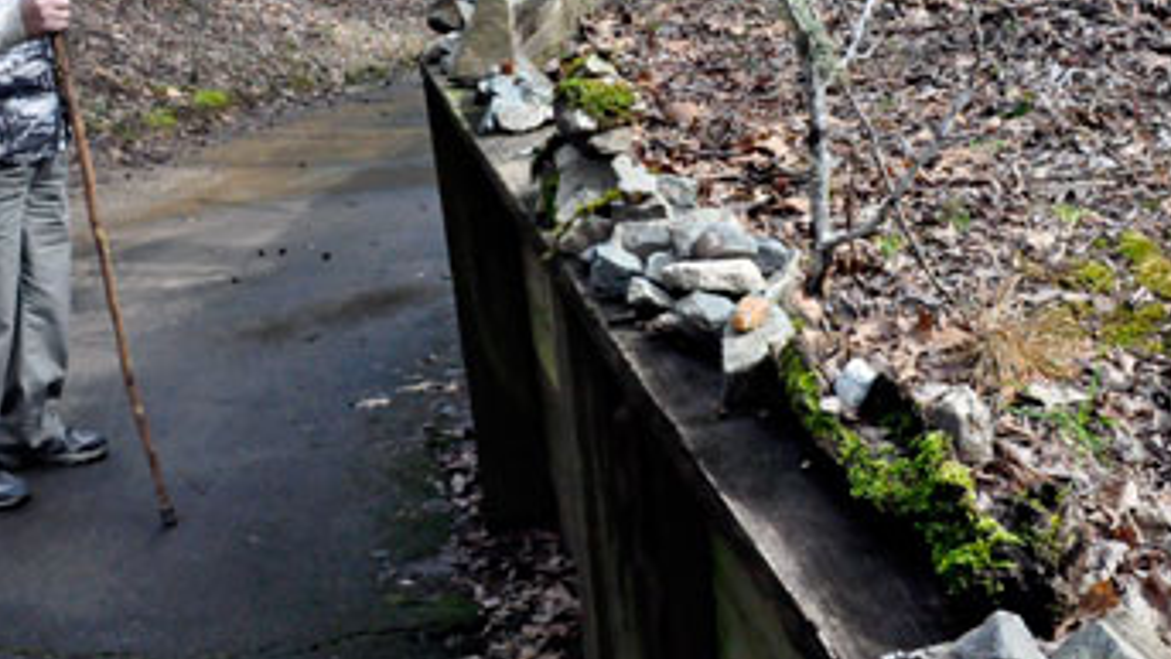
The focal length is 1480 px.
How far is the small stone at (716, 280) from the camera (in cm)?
270.7
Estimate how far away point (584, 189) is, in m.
3.63
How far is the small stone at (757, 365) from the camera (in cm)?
238.5
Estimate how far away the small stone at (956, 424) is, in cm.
239.5
